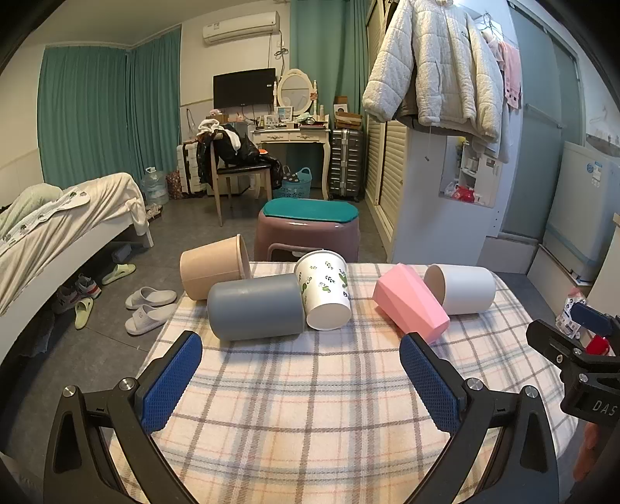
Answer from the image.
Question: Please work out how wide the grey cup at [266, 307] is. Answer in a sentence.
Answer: I'd put it at 6.7 centimeters.

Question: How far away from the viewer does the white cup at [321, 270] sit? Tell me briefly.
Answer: 28.8 centimeters or so.

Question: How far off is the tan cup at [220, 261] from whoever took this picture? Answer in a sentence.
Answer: The tan cup at [220, 261] sits about 29.4 centimeters away.

